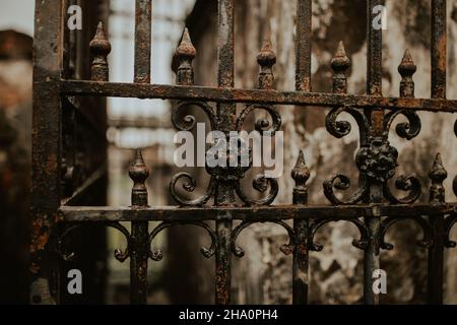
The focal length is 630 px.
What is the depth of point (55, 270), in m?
0.797
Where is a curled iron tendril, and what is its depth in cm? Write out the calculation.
Position in the image: (340, 133)
Opposite edges: (342, 204), (346, 107)
Size in pixels = √((346 − 342)² + (204 − 107)²) = 97 px
Actual size ≈ 13.4 cm
Distance from the camera = focal length × actual size / size in pixels = 630 × 13.4 / 97 = 87.0 cm
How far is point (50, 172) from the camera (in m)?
0.793
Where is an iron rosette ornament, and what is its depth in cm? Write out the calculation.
Position in the image: (378, 159)
Opposite edges: (369, 139), (386, 181)
Size in pixels = √((386 − 369)² + (181 − 139)²) = 45 px
Actual size ≈ 6.3 cm
Distance from the camera = focal length × actual size / size in pixels = 630 × 6.3 / 45 = 88.2 cm
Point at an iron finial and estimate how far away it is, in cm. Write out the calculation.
Position in the image: (100, 55)
Opposite edges: (100, 80), (101, 21)
Size in pixels = √((101 − 100)² + (80 − 21)²) = 59 px
Actual size ≈ 7.6 cm
Distance from the camera = focal length × actual size / size in pixels = 630 × 7.6 / 59 = 81.2 cm
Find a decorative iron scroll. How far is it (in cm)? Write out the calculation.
Position in the image: (171, 224)
Opposite edges: (149, 239), (216, 237)
Size in pixels = √((216 − 149)² + (239 − 237)²) = 67 px
Actual size ≈ 8.7 cm
Distance from the camera = focal length × actual size / size in pixels = 630 × 8.7 / 67 = 81.8 cm
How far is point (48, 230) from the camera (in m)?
0.792
